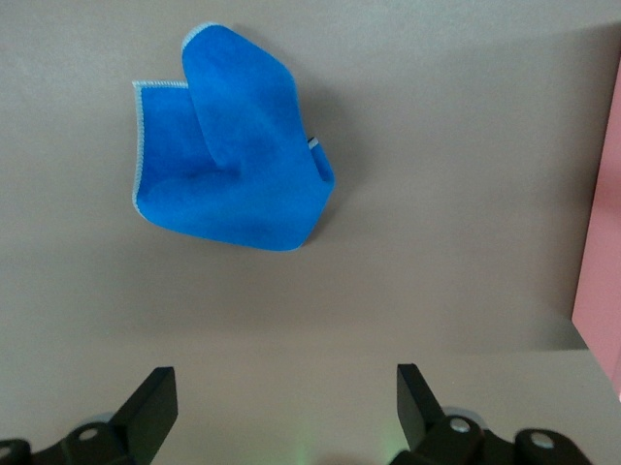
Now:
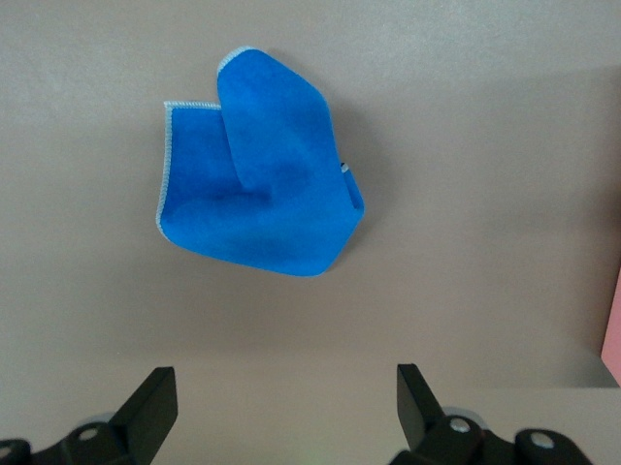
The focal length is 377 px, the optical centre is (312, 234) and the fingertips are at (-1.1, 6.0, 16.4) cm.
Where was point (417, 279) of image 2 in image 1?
[392, 251]
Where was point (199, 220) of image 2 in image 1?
[173, 198]
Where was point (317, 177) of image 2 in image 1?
[283, 151]
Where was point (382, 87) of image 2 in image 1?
[348, 60]
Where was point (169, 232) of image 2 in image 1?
[145, 212]
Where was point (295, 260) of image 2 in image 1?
[270, 234]
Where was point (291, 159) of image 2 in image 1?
[258, 134]
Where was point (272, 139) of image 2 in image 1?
[238, 114]
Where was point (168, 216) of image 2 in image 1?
[143, 196]
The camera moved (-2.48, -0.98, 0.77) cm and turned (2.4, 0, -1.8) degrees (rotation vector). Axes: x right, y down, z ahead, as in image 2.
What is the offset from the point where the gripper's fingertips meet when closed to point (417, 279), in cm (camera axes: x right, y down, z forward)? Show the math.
Same point in image 1: (392, 251)
Lens distortion: small
Corrected for the turn = (392, 251) rotated by (-2.4, 0, 1.8) degrees = (391, 269)
Parallax in x = 391 - 417 = -26 px
Pixels from centre = 391 - 312 = 79 px
Depth = (focal length * move right - pixels from centre * move ahead) / parallax = (377 * (-2.48) - 79 * 0.77) / (-26) = (-934.96 - 60.83) / (-26) = -995.79 / (-26) = 38.3 cm
Right of the camera = (x - centre x) * depth / focal length = (417 - 312) * 38.3 / 377 = 10.7 cm
Down from the camera = (y - centre y) * depth / focal length = (279 - 234) * 38.3 / 377 = 4.6 cm
From the fingertips = (right, down, depth) - fingertips = (10.7, 4.6, 38.3) - (-1.1, 6.0, 16.4) = (11.8, -1.4, 21.9) cm
Between the fingers? no
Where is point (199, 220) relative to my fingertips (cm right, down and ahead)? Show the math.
Same point in image 1: (173, 198)
Lens distortion: small
Corrected for the turn = (173, 198) rotated by (-2.4, 0, 1.8) degrees = (174, 210)
Parallax in x = 174 - 199 = -25 px
Pixels from centre = 174 - 312 = -138 px
Depth = (focal length * move right - pixels from centre * move ahead) / parallax = (377 * (-2.48) - (-138) * 0.77) / (-25) = (-934.96 - (-106.26)) / (-25) = -828.7 / (-25) = 33.1 cm
Right of the camera = (x - centre x) * depth / focal length = (199 - 312) * 33.1 / 377 = -9.9 cm
Down from the camera = (y - centre y) * depth / focal length = (220 - 234) * 33.1 / 377 = -1.2 cm
From the fingertips = (right, down, depth) - fingertips = (-9.9, -1.2, 33.1) - (-1.1, 6.0, 16.4) = (-8.8, -7.2, 16.7) cm
Between the fingers? no
